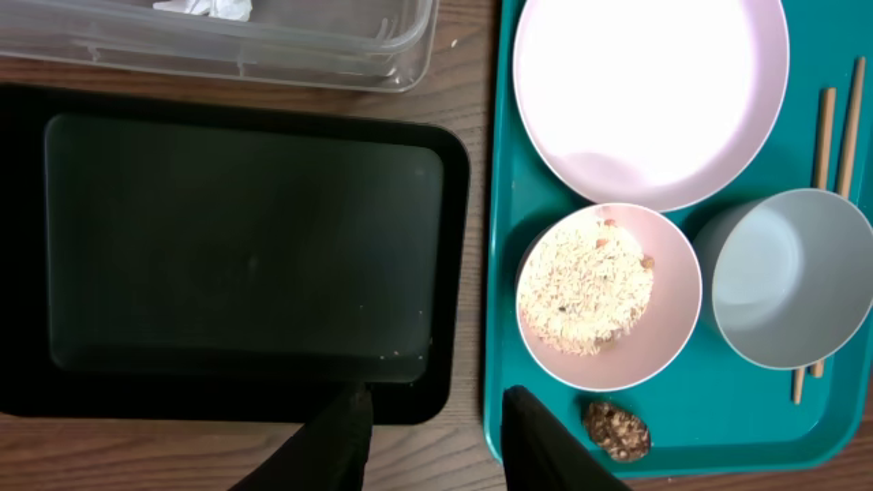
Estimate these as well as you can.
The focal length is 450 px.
If the robot picked up the black tray near [246, 233], it would carry it to the teal tray near [498, 340] by moving it to the right in the frame.
In image terms, the vertical direction the teal tray near [498, 340] must move to reach the black tray near [246, 233] is up.
